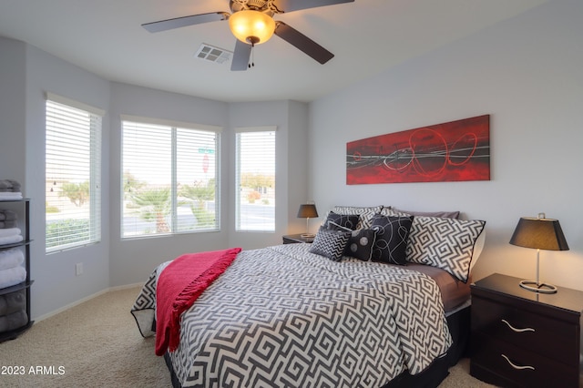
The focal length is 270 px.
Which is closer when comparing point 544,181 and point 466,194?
point 544,181

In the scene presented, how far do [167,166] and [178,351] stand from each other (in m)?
2.98

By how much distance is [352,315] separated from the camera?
1416mm

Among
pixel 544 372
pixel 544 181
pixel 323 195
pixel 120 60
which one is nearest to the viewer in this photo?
pixel 544 372

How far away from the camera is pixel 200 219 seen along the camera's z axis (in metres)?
4.08

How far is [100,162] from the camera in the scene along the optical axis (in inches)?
131

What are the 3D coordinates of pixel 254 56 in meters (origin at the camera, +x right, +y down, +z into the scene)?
(-0.37, -1.39, 2.72)

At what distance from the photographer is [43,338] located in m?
2.34

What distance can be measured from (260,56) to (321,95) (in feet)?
4.53

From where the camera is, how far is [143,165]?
3666 millimetres

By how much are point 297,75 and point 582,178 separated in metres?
2.66

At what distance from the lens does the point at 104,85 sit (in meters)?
3.36

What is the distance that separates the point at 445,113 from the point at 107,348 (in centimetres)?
362

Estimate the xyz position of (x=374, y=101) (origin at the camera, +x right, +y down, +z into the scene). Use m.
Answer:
(1.00, -1.10, 3.21)

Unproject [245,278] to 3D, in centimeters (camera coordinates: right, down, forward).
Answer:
(-31, 58, 184)

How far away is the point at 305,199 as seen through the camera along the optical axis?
167 inches

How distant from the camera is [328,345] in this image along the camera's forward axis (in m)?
1.30

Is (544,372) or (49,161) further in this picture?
(49,161)

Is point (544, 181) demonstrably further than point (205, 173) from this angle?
No

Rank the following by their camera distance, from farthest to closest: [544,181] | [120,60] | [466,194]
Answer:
1. [120,60]
2. [466,194]
3. [544,181]

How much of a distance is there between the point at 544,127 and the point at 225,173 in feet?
12.1

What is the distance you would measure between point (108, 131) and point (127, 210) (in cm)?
104

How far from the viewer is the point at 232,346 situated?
1118 millimetres
